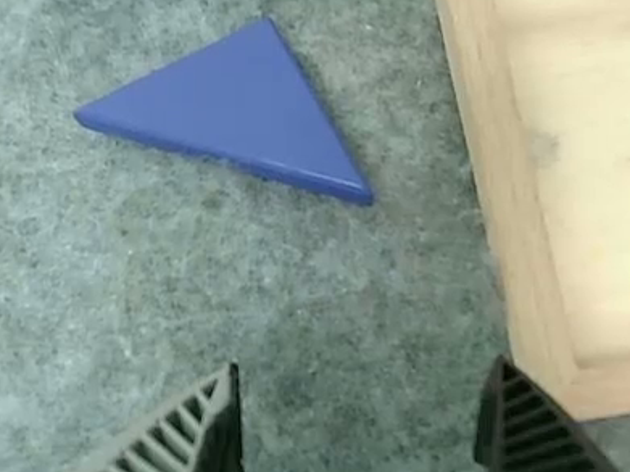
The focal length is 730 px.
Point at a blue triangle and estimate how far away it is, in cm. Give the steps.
Position in the image: (229, 113)
Edge pixels: (222, 160), (262, 18)
Apparent size = √((262 - 222)² + (160 - 18)²) = 148 px
True size ≈ 2.7 cm
Distance = focal length × true size / apparent size = 730 × 2.7 / 148 = 13.3 cm
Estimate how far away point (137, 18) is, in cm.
13.7
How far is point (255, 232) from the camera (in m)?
0.127
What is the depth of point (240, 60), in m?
0.130
